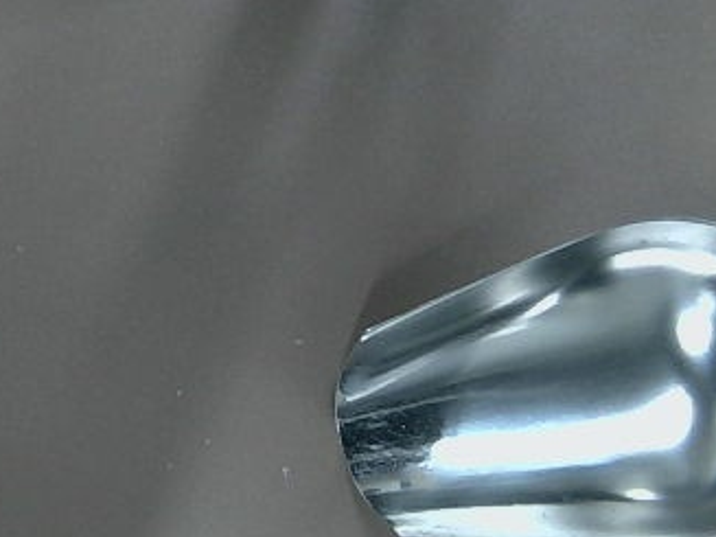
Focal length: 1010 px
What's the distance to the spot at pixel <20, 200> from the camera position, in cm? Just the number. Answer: 33.3
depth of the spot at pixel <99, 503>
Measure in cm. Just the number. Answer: 32.7
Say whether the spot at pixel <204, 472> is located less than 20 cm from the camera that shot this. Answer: no
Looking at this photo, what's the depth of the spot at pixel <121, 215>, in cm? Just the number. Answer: 33.7
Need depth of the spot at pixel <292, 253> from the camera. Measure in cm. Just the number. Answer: 34.3
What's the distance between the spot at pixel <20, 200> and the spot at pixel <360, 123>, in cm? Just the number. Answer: 11.8
